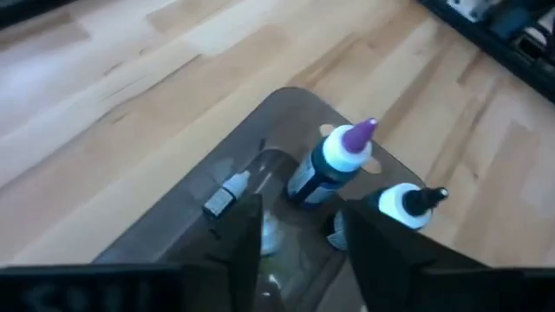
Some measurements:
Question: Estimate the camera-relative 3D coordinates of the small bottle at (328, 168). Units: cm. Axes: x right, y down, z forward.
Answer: (3.3, 0.6, 19.3)

